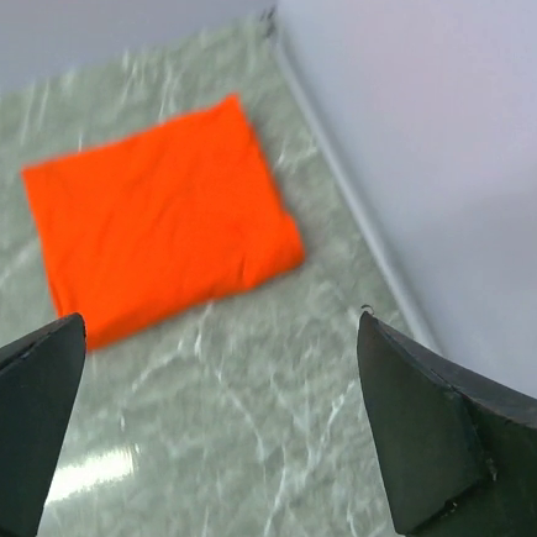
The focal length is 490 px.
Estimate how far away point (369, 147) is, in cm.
45.7
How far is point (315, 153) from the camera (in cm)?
50.4
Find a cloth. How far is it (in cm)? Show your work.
Pixel: (161, 221)
Endpoints: (45, 264), (270, 176)
Apparent size = sqrt((270 - 45)**2 + (264 - 176)**2) = 242 px
True size ~ 22.8 cm
Depth = focal length * true size / apparent size = 490 * 22.8 / 242 = 46.2 cm
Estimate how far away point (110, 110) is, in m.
0.551
